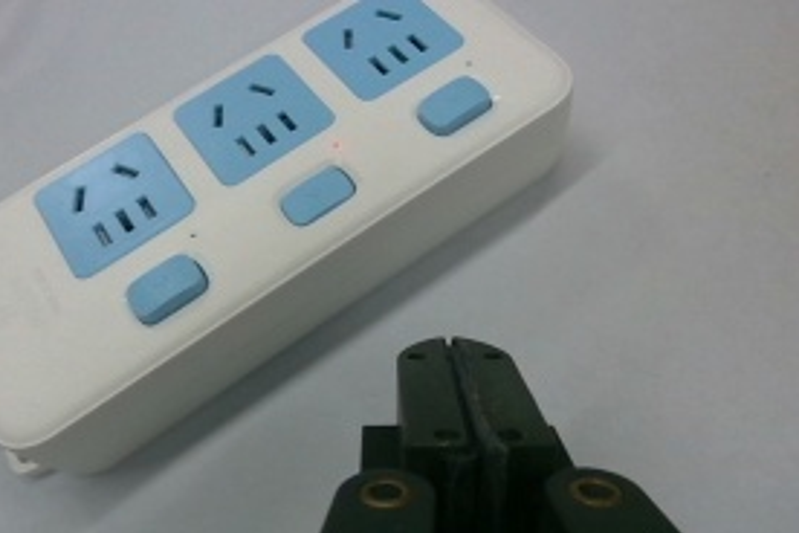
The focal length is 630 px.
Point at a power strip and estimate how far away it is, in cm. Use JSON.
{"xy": [137, 279], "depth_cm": 14.7}
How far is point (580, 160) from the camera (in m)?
0.187
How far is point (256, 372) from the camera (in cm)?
17.0
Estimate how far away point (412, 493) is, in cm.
7.2
